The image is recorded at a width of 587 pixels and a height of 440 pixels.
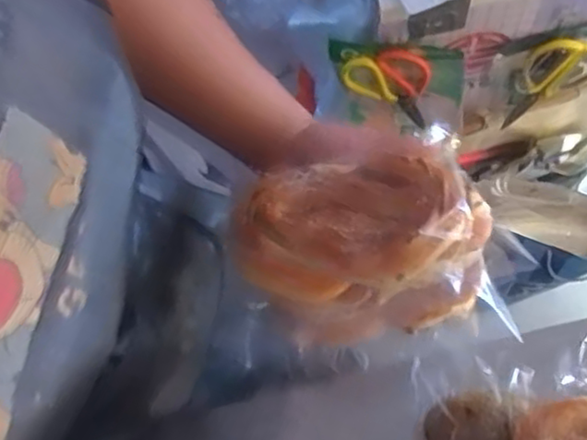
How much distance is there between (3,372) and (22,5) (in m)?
0.173

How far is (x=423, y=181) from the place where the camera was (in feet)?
1.518

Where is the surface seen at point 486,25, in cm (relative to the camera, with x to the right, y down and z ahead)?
(21.3, -21.3, 72.4)

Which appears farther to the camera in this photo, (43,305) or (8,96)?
(43,305)

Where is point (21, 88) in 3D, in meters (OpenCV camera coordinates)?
(-0.119, -0.058, 0.313)

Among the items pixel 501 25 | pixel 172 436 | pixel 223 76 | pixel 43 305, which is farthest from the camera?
pixel 501 25

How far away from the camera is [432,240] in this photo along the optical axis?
1.430ft

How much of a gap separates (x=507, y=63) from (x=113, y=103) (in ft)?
1.897

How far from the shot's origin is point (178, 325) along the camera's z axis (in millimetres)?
508

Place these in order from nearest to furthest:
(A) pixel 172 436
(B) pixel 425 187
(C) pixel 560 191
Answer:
(B) pixel 425 187 < (A) pixel 172 436 < (C) pixel 560 191

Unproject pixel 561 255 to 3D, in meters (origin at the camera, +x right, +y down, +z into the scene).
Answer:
(0.459, 0.060, 1.104)

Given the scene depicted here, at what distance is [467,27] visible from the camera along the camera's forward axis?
0.722 meters

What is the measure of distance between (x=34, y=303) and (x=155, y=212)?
15.4 cm

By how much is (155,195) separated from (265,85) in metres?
0.115

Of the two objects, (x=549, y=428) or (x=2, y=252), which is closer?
(x=2, y=252)

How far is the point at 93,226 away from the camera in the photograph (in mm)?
382

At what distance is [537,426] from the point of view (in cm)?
52.5

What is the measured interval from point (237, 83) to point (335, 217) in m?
0.129

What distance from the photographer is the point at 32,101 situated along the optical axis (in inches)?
12.61

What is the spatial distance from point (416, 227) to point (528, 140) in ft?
2.179

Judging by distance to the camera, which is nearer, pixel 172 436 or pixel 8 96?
pixel 8 96

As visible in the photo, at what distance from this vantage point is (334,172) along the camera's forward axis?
0.492 meters

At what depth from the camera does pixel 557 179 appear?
1.143 meters
